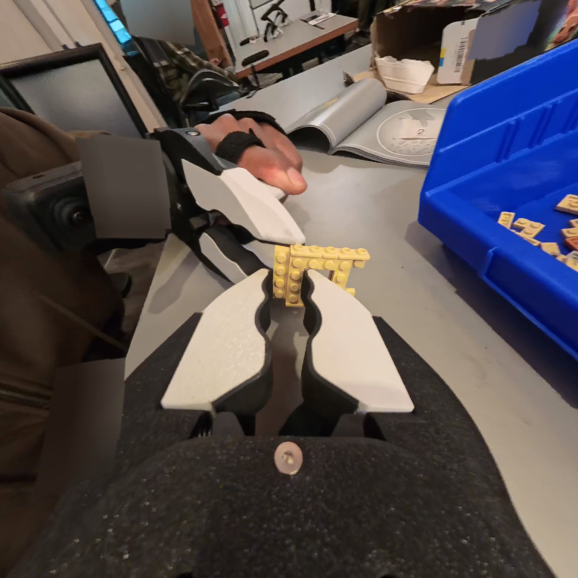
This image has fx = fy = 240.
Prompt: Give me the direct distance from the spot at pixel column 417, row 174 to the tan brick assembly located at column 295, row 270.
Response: approximately 22.8 cm

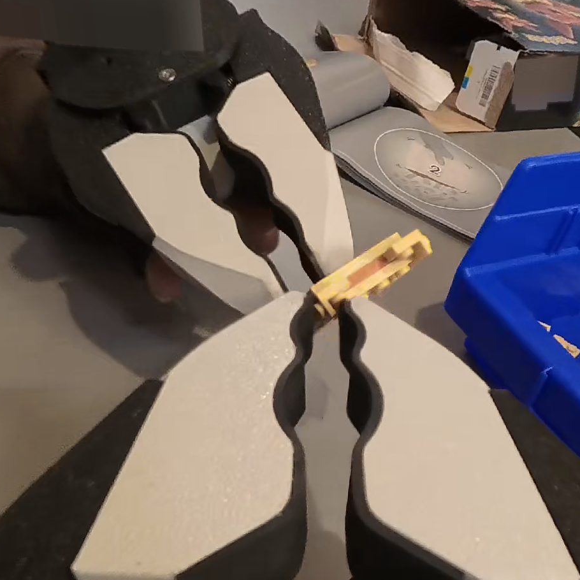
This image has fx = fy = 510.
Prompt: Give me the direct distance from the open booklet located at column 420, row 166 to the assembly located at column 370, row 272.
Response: approximately 28.4 cm

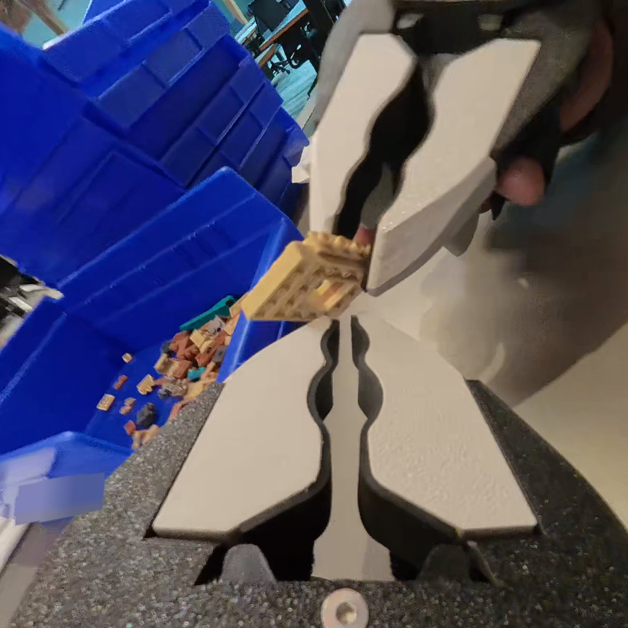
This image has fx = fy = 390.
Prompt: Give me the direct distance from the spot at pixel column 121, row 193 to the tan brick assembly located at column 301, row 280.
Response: approximately 28.7 cm

